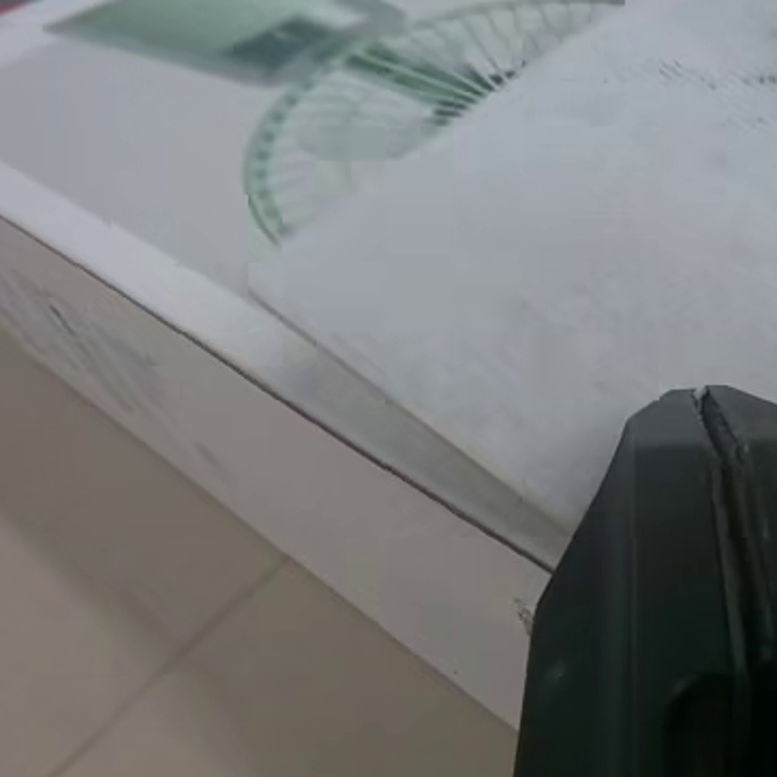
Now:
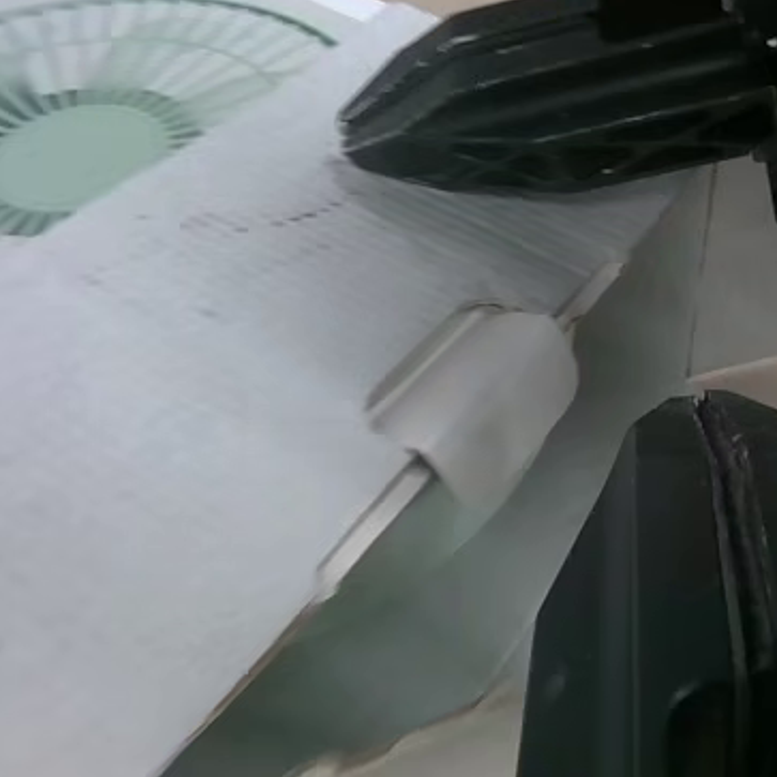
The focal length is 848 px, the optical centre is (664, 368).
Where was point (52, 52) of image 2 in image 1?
[481, 44]
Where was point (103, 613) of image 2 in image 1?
hidden
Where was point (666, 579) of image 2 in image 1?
on the gripper
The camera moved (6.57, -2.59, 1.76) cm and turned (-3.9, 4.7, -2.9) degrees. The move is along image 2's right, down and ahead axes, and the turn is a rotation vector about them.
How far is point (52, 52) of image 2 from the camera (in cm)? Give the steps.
Match in image 1: (481, 44)
Lens distortion: too large to triangulate
Depth ≈ 15.9 cm
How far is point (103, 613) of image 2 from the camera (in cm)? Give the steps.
Match in image 1: hidden, so can't triangulate
Depth ≈ 9.2 cm
